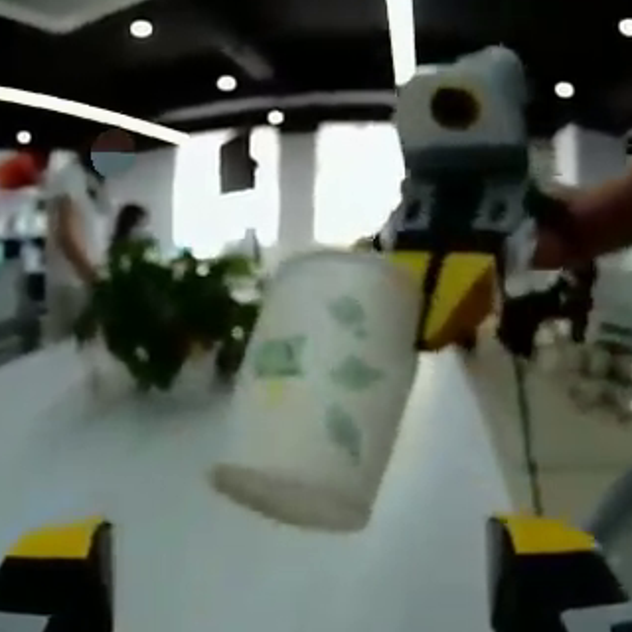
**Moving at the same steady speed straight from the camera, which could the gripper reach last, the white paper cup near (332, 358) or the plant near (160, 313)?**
The plant

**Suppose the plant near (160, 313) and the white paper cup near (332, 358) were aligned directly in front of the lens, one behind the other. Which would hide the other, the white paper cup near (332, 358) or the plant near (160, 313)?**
The white paper cup

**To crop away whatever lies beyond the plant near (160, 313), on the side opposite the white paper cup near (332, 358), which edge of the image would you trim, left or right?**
Left

